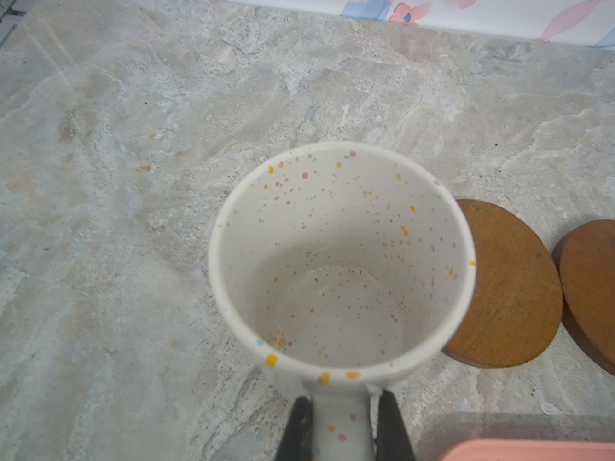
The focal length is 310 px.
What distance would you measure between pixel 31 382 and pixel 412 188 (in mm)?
223

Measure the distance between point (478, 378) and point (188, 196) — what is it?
8.77 inches

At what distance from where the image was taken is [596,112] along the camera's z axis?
10.63 inches

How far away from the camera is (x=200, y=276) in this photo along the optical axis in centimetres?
20.7

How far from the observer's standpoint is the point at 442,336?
0.08m

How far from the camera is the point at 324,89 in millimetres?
277

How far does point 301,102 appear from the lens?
0.27 m

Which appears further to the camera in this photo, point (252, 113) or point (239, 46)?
point (239, 46)

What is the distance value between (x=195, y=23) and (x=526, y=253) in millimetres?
344

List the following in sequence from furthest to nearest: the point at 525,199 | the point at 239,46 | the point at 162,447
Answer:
1. the point at 239,46
2. the point at 525,199
3. the point at 162,447

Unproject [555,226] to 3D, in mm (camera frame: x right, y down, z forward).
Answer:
(192, -3, 221)

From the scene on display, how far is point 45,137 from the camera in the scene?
0.827 ft

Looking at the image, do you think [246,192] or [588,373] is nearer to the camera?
[246,192]

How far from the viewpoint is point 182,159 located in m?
0.24

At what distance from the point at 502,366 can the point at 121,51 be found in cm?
37.6

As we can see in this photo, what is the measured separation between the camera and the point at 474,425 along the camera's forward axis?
0.17 m

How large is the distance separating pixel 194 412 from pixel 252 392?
0.03 meters

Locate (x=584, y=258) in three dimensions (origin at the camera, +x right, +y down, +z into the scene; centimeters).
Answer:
(19.4, 1.9, 19.9)

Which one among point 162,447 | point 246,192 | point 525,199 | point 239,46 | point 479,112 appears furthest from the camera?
point 239,46

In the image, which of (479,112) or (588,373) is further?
(479,112)

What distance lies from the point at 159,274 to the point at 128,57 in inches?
7.75

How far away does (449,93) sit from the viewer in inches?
10.91

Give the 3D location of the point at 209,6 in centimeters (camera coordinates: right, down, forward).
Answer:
(-9.6, -20.8, 32.1)
